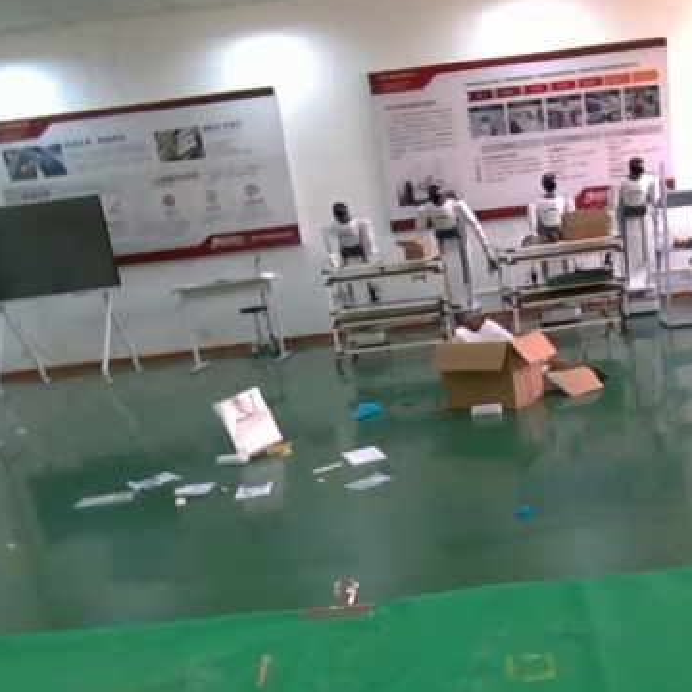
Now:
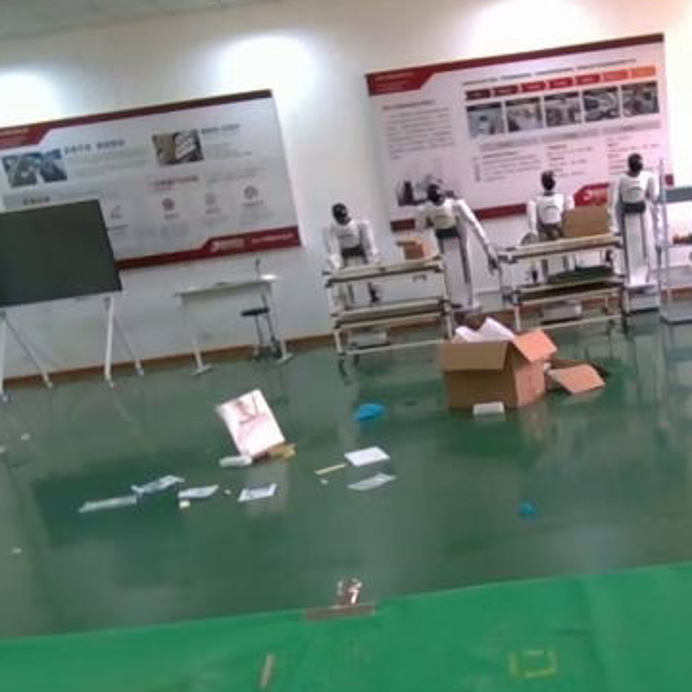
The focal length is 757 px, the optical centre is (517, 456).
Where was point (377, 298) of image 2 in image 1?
[376, 298]
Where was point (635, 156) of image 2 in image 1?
[636, 160]
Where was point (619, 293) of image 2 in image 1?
[619, 296]
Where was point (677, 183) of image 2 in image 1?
[678, 187]
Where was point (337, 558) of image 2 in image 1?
[334, 558]
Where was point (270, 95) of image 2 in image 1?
[272, 93]
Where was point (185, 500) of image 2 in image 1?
[181, 497]
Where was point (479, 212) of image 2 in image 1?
[480, 213]
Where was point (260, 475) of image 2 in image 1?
[257, 473]
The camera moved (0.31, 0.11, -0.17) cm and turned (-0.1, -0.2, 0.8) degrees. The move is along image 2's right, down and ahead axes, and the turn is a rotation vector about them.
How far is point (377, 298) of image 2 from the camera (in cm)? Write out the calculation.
Same point in image 1: (376, 298)
Lens distortion: small
Without the rotation = (376, 298) rotated by (0.1, 0.2, -0.8) degrees = (376, 299)
Disparity in x = 376 - 377 = -1 px, too small to triangulate
Depth by eye: about 590.5 cm
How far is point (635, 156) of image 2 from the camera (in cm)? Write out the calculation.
Same point in image 1: (636, 160)
Lens distortion: small
Without the rotation = (636, 160) rotated by (0.1, 0.2, -0.8) degrees = (635, 157)
Disparity in y = 157 - 156 = 1 px, too small to triangulate
Depth by eye: about 561.0 cm
